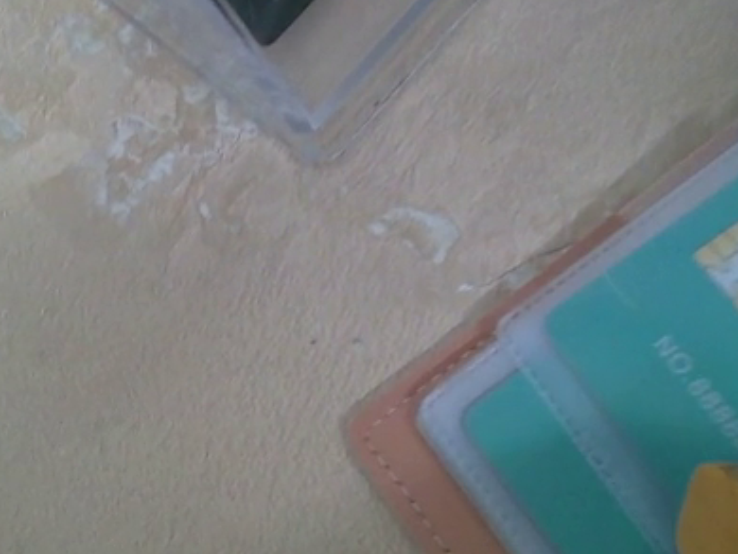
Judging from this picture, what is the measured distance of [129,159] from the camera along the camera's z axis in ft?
0.471

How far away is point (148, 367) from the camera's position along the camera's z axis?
0.133 metres

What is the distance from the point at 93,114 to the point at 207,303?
0.161ft

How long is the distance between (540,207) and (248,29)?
2.39 inches

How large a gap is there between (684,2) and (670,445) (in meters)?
0.079

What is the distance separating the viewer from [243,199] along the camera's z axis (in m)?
0.138

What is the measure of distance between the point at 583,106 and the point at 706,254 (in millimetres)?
36

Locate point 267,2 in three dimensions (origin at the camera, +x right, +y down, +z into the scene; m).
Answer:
(-0.018, -0.049, 0.129)

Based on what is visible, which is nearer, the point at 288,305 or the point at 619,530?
the point at 619,530

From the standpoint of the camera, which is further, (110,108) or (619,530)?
(110,108)

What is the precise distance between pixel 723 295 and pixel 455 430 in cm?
4.3

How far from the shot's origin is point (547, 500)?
11.1cm

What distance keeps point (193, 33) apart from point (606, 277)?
3.18 inches

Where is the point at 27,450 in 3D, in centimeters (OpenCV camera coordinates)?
(-6.3, 3.2, 13.3)

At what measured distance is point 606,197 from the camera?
5.07 inches

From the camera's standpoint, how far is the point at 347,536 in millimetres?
122

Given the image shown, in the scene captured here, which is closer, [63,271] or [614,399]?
[614,399]

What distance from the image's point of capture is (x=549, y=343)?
0.115m

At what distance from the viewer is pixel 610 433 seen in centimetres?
11.2

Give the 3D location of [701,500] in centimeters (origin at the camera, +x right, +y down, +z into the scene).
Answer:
(4.1, 2.7, 9.6)

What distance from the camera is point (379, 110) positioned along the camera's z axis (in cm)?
13.8
